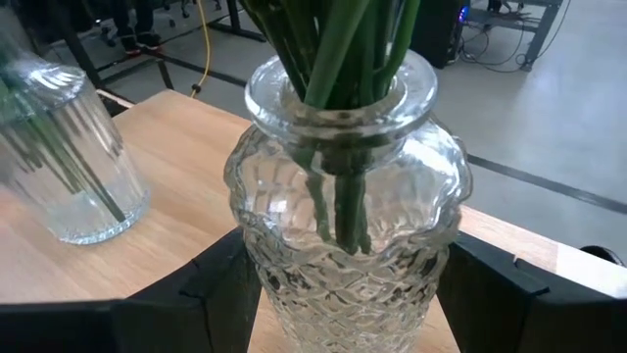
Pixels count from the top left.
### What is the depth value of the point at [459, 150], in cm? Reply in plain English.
The point at [459, 150] lies at roughly 7.6cm from the camera.

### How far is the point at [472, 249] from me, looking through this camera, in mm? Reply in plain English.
The distance between the lens and the point at [472, 249] is 80mm.

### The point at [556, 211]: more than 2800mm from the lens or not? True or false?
false

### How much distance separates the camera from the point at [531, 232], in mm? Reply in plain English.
Along the camera's viewing axis, the point at [531, 232] is 182mm out.

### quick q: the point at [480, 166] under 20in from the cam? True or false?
false

